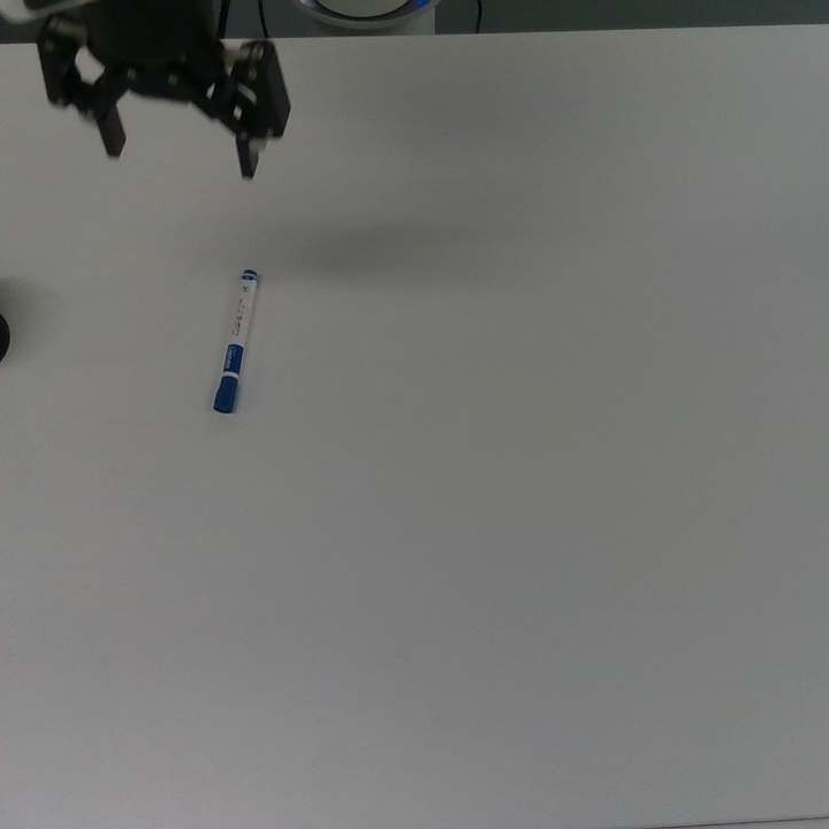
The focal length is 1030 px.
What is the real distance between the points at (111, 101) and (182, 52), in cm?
8.3
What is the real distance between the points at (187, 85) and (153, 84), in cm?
2.8
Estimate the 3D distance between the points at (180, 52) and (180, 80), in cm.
3.2
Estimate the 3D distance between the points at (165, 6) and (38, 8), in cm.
6.8
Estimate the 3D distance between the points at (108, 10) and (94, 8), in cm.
0.9
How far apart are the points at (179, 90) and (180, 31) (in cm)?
5.3
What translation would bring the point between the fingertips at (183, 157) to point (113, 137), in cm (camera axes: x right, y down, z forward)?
-4.3, -0.9, -1.6
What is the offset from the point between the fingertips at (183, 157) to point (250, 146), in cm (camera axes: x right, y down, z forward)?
5.1, 0.0, -2.7
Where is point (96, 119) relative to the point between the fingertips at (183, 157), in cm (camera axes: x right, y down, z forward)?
-4.8, -1.6, -3.6
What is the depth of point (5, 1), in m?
0.50
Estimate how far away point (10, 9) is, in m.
0.51
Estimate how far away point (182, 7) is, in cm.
56.6
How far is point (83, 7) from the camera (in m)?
0.56
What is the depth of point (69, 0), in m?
0.52
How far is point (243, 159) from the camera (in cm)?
68.3
